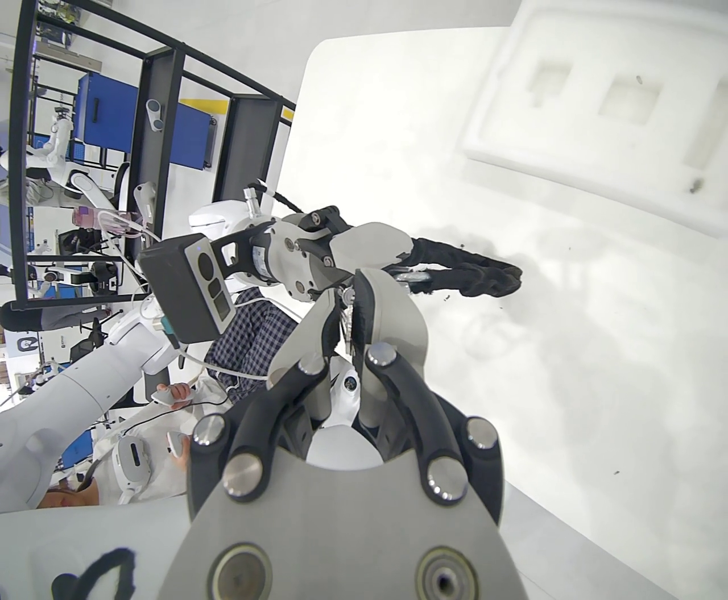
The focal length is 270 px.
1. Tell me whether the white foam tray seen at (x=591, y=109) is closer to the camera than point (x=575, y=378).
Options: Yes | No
Yes
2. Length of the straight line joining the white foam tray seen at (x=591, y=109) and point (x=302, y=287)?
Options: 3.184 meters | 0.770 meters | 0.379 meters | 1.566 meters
0.379 meters
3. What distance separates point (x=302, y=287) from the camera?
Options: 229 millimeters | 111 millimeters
229 millimeters
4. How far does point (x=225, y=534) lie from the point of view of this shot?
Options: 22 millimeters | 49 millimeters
49 millimeters
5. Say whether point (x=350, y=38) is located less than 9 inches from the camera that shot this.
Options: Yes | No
No
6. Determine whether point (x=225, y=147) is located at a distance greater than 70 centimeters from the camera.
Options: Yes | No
Yes
